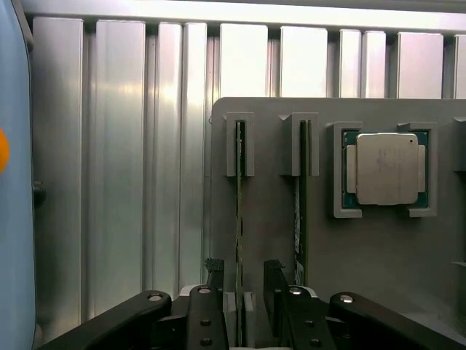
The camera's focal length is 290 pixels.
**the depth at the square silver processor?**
Depth: 170 mm.

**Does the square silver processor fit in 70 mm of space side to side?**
Yes.

